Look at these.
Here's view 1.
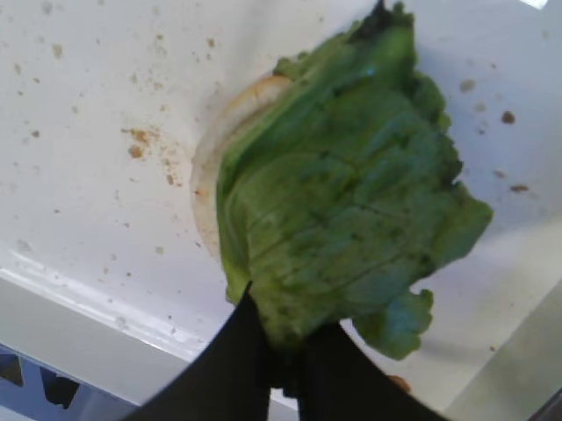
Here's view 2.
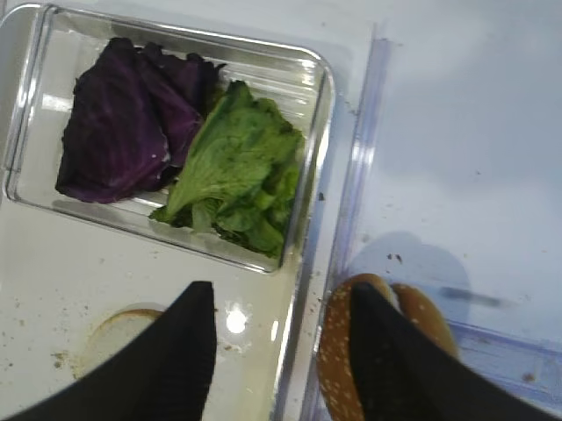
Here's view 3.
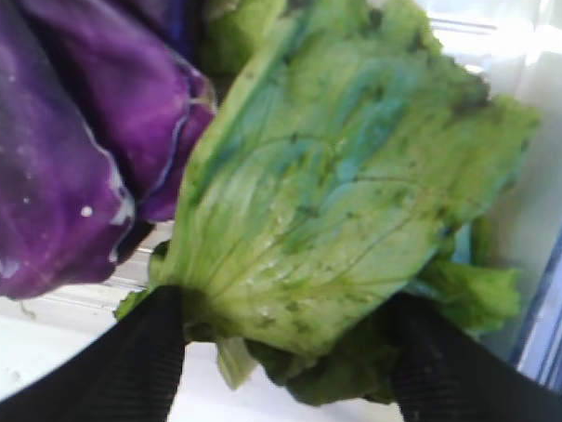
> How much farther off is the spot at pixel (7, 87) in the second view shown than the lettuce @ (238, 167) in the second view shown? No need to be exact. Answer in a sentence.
The additional distance from the camera to the spot at pixel (7, 87) in the second view shown, beyond the lettuce @ (238, 167) in the second view shown, is 65 mm.
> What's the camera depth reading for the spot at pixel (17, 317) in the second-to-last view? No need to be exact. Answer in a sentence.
The spot at pixel (17, 317) in the second-to-last view sits 338 mm from the camera.
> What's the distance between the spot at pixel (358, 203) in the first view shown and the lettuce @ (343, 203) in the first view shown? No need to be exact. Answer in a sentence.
Measured in 3D, the distance from the spot at pixel (358, 203) in the first view shown to the lettuce @ (343, 203) in the first view shown is 4 mm.
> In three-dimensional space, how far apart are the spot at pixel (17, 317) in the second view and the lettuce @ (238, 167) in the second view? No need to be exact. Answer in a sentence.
The 3D distance between the spot at pixel (17, 317) in the second view and the lettuce @ (238, 167) in the second view comes to 220 mm.
